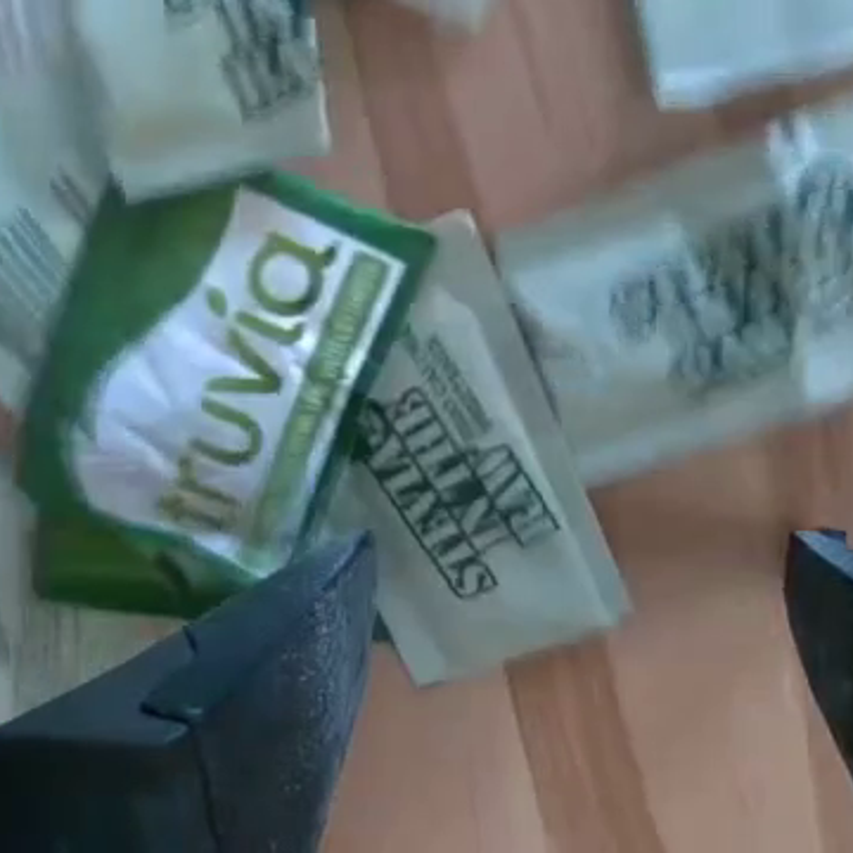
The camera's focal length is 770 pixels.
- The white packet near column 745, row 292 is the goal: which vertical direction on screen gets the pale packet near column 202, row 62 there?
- Down
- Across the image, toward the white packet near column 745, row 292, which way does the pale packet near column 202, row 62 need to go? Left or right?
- Right
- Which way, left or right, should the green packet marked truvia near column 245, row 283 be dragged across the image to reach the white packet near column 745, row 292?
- Right
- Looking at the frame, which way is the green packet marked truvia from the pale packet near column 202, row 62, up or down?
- Down
